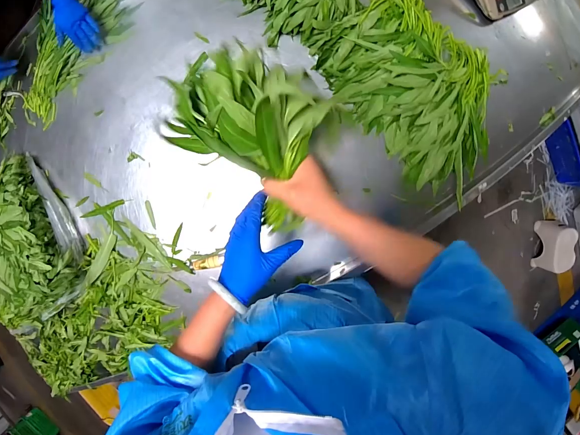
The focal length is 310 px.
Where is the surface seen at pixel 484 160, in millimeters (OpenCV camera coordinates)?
(437, -115, 581)

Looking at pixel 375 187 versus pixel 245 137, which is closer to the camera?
pixel 245 137

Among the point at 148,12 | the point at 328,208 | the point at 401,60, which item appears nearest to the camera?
the point at 328,208

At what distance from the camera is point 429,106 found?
51.3 cm

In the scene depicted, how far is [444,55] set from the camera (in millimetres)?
551

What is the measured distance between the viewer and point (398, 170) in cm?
59.5

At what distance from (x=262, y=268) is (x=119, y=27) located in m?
0.65

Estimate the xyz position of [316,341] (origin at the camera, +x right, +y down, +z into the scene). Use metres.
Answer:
(0.028, 0.127, 0.298)

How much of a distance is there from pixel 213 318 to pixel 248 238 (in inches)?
4.73

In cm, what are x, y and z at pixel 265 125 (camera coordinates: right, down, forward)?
(-2.7, -10.1, 32.8)

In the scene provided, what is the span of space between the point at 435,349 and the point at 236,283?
265mm

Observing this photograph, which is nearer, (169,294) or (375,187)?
(375,187)

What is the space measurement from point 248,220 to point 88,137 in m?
0.51

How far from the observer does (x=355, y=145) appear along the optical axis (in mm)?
596

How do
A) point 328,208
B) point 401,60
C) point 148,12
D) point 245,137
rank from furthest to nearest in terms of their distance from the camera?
point 148,12 > point 401,60 > point 328,208 > point 245,137

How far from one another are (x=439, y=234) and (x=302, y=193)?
3.715ft

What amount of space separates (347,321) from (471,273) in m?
0.18

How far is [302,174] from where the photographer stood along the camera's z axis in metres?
0.38

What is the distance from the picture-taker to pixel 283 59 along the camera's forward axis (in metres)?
0.58

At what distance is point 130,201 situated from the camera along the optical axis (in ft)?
2.11

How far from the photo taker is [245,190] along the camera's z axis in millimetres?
615

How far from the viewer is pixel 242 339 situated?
16.24 inches

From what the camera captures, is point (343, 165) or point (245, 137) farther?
point (343, 165)
